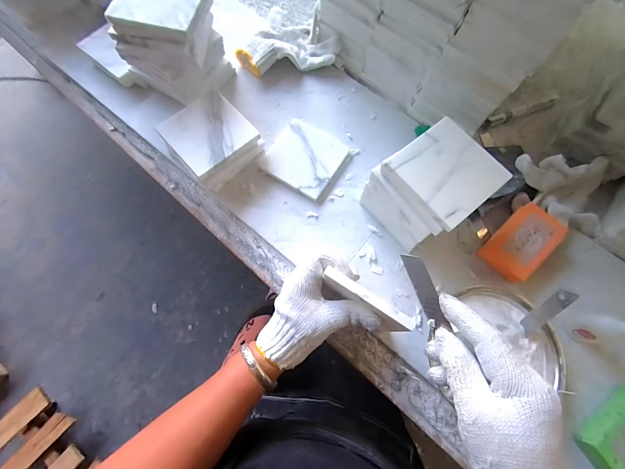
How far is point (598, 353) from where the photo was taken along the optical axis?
1.243ft

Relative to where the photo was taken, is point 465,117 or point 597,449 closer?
point 597,449

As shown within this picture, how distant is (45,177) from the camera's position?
1.36 metres

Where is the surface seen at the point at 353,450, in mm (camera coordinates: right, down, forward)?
(44, 235, 323)

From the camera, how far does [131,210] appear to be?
4.232 ft

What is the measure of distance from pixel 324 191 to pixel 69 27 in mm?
556

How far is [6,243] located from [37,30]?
1177 millimetres

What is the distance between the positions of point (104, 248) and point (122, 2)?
1142mm

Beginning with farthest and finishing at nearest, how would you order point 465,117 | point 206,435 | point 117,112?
point 117,112 → point 465,117 → point 206,435

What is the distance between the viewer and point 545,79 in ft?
1.75

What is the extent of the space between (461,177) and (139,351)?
1.27 metres

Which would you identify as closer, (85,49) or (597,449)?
(597,449)

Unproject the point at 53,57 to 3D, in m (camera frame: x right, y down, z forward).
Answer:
(-0.444, -0.304, 0.511)

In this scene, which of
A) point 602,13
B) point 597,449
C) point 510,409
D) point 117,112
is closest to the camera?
point 510,409

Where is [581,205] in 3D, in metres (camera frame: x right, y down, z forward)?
(0.393, -0.042, 0.435)

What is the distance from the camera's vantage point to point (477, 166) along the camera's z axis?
32.3 cm

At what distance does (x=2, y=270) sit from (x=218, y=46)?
1467 mm

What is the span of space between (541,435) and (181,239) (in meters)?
1.29

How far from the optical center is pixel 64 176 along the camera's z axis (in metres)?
1.37

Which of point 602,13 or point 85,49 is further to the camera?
point 602,13

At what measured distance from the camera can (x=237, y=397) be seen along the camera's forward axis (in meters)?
0.29

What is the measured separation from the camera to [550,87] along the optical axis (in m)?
0.53

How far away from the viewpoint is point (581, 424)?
0.34 m
